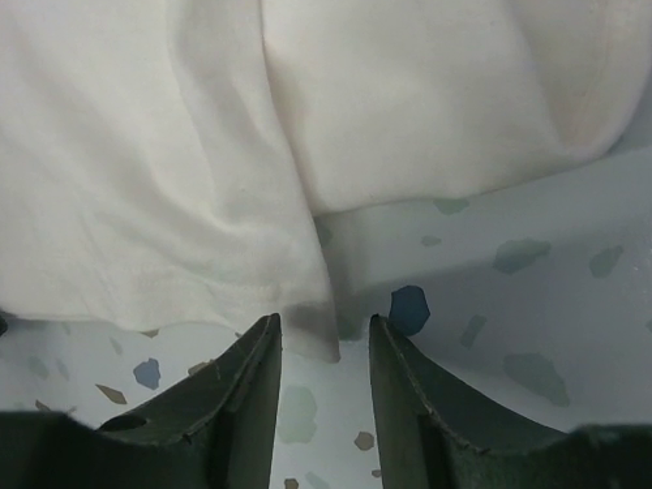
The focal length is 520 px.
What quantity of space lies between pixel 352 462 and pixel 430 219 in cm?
9.1

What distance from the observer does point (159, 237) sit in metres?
0.159

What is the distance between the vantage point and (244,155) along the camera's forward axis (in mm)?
135

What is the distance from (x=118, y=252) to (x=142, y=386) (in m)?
0.071

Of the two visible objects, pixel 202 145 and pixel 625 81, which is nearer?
pixel 625 81

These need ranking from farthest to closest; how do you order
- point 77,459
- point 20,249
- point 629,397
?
1. point 20,249
2. point 629,397
3. point 77,459

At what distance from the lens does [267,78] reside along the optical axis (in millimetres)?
133

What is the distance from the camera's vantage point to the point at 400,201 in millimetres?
135

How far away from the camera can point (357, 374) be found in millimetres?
160

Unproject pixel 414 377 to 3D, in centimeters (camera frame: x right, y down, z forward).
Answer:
(1.7, 2.5, 9.5)

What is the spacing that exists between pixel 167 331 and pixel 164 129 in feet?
0.262

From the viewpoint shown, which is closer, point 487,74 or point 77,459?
point 77,459

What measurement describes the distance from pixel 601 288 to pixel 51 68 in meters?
0.171

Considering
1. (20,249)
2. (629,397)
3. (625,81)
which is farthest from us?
(20,249)

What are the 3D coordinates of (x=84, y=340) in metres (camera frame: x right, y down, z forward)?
(-0.106, 0.042, 0.223)

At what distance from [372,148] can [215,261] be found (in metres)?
0.057

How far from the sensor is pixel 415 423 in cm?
7.5

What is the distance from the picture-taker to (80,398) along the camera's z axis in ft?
0.783

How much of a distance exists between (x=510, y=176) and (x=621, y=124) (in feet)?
0.077

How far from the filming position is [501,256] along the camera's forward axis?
128 millimetres

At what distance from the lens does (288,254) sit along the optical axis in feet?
0.471

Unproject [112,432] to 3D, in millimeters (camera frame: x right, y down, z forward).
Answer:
(-28, 25, 66)

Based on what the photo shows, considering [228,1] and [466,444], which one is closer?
[466,444]
